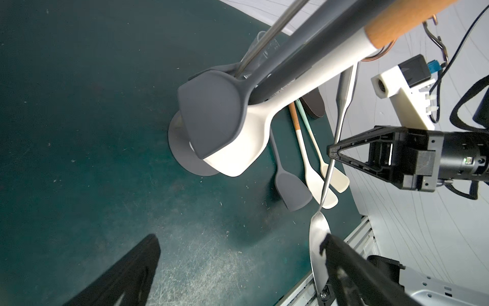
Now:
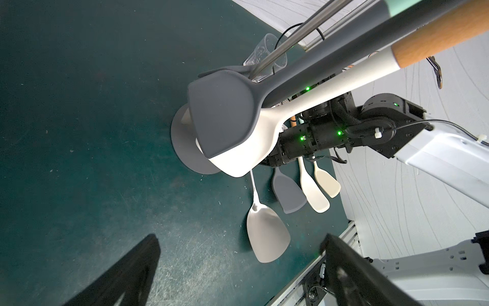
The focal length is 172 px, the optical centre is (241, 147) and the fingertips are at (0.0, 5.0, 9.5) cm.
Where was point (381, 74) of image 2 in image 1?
[358, 57]
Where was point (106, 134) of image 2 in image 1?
[105, 142]
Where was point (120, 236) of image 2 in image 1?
[122, 240]
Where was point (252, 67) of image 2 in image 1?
[237, 65]
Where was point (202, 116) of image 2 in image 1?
[192, 118]
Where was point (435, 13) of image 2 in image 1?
out of view
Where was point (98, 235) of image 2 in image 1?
[101, 240]
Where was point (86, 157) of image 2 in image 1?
[87, 166]
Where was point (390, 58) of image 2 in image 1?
[364, 39]
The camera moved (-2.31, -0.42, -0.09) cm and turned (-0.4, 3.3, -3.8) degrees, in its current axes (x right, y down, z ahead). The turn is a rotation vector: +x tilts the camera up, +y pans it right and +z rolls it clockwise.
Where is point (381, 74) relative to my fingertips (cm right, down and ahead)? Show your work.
Match in image 1: (358, 57)
Lens distortion: small
With the camera's turn undone = (358, 57) rotated by (0.4, -3.3, 3.8) degrees = (350, 66)
Parallax in x = 350 - 381 = -31 px
Pixels from centre = 350 - 241 = 109 px
Depth = (focal length × move right - pixels from centre × move ahead) / parallax = (172 × (-2.31) - 109 × (-0.09)) / (-31) = (-397.32 - (-9.81)) / (-31) = -387.51 / (-31) = 12.5 cm
Right of the camera ≈ 10.2 cm
Down from the camera ≈ -5.0 cm
From the fingertips = (right, down, depth) - fingertips = (10.2, -5.0, 12.5) - (0.0, 5.0, 9.5) = (10.2, -10.0, 3.0) cm
Between the fingers? no
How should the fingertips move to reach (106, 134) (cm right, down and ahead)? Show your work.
Match in image 1: (105, 142)
Lens distortion: small
With the camera's turn undone = (105, 142) rotated by (0.4, -3.3, 3.8) degrees = (89, 131)
Parallax in x = 89 - 106 = -17 px
Pixels from centre = 89 - 241 = -152 px
Depth = (focal length × move right - pixels from centre × move ahead) / parallax = (172 × (-2.31) - (-152) × (-0.09)) / (-17) = (-397.32 - 13.68) / (-17) = -411 / (-17) = 24.2 cm
Right of the camera = (x - centre x) × depth / focal length = (106 - 241) × 24.2 / 172 = -19.0 cm
Down from the camera = (y - centre y) × depth / focal length = (134 - 147) × 24.2 / 172 = -1.8 cm
From the fingertips = (right, down, depth) - fingertips = (-19.0, -1.8, 24.2) - (0.0, 5.0, 9.5) = (-19.0, -6.8, 14.7) cm
Between the fingers? no
